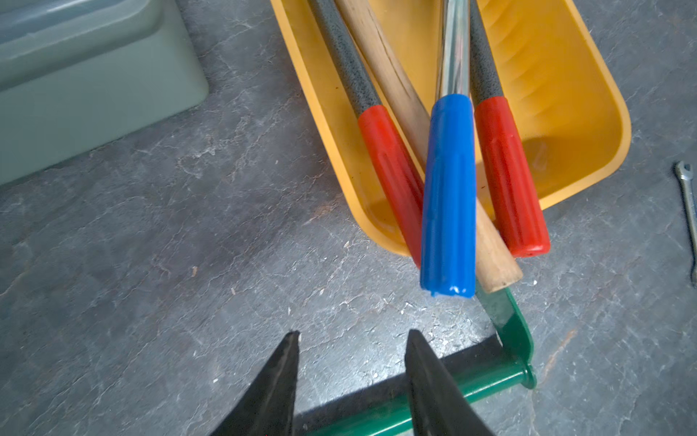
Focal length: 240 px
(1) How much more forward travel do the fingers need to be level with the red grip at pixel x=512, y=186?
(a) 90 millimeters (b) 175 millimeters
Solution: (a)
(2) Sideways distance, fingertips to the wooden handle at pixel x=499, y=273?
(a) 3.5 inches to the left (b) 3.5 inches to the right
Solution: (b)
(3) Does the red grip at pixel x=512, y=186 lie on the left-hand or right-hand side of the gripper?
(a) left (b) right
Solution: (b)
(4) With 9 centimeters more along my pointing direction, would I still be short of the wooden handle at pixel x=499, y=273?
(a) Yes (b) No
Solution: (b)
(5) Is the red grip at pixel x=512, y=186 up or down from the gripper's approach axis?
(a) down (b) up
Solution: (b)
